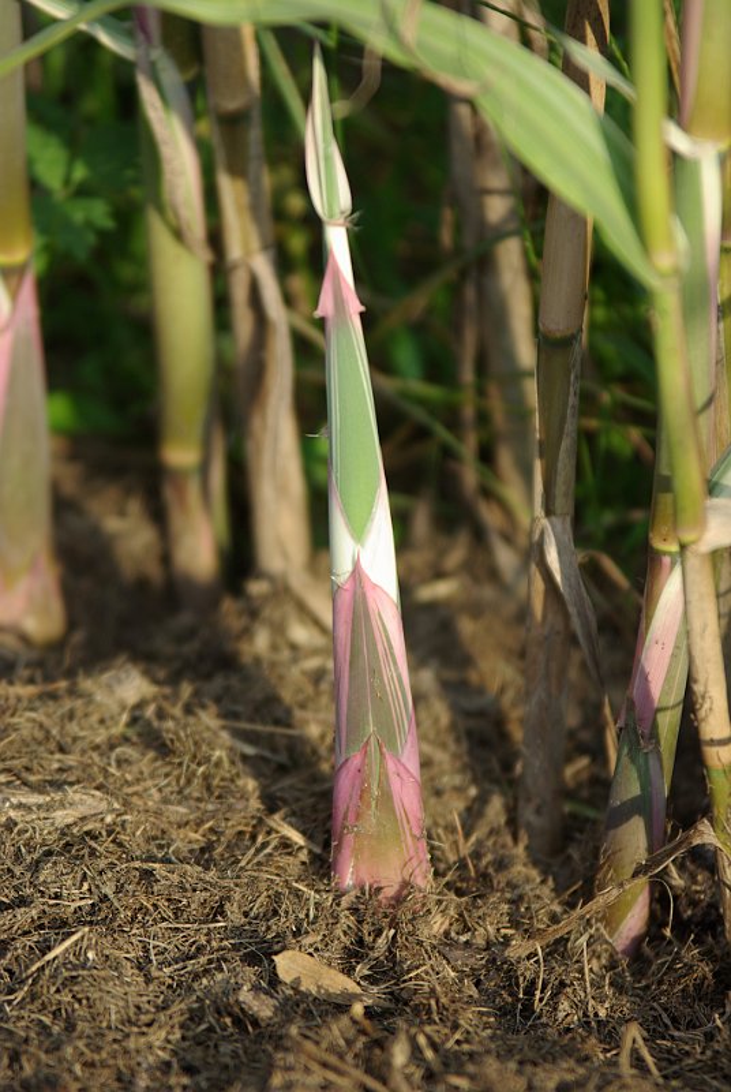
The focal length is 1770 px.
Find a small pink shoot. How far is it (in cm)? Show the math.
Location: (360, 576)
Edges: (319, 58), (388, 897)
Span in the image = √((388 - 319)² + (897 - 58)²) = 842 px
Actual span ≈ 28.4 cm
Distance = focal length × actual span / span in the image = 1770 × 28.4 / 842 = 59.7 cm
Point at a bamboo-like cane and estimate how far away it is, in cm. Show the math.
Location: (180, 311)
Edges: (156, 12), (197, 602)
Span in the image = √((197 - 156)² + (602 - 12)²) = 591 px
Actual span ≈ 27.0 cm
Distance = focal length × actual span / span in the image = 1770 × 27.0 / 591 = 80.9 cm
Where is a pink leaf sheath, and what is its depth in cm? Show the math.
Location: (374, 748)
Edges: (357, 560), (388, 898)
Span in the image = √((388 - 357)² + (898 - 560)²) = 339 px
Actual span ≈ 11.7 cm
Distance = focal length × actual span / span in the image = 1770 × 11.7 / 339 = 61.1 cm
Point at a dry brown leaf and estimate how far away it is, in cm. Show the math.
Location: (318, 979)
Edges: (274, 958), (373, 1002)
Span in the image = √((373 - 274)² + (1002 - 958)²) = 108 px
Actual span ≈ 3.6 cm
Distance = focal length × actual span / span in the image = 1770 × 3.6 / 108 = 59.0 cm
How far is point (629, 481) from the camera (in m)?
0.872
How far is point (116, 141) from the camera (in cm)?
82.0
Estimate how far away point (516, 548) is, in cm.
92.2
